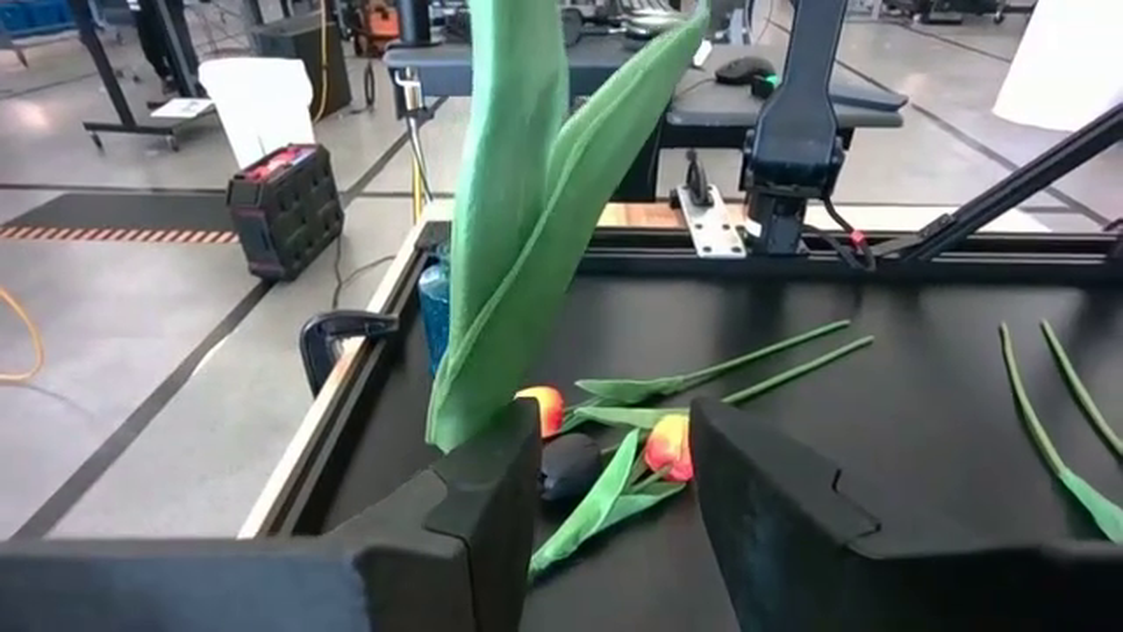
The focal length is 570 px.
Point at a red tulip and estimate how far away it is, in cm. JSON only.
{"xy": [555, 413], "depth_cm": 38.4}
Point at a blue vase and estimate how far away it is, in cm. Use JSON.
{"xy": [434, 274], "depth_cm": 40.8}
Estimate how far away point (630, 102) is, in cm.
9.9
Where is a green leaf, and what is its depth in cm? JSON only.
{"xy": [590, 515], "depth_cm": 32.6}
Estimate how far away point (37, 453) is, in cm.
147.8
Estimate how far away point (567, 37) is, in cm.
87.1
